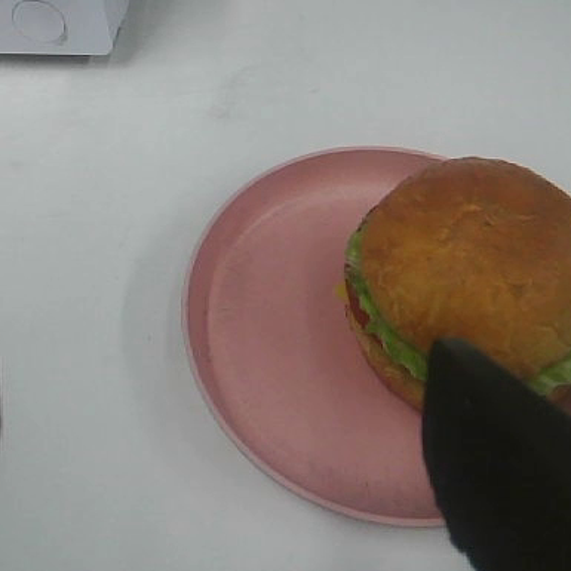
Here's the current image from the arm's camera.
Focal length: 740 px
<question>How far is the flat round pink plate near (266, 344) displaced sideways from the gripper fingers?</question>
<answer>Roughly 1.3 in right.</answer>
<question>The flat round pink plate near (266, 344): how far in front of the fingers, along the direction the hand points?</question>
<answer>The flat round pink plate near (266, 344): 9.4 in.</answer>
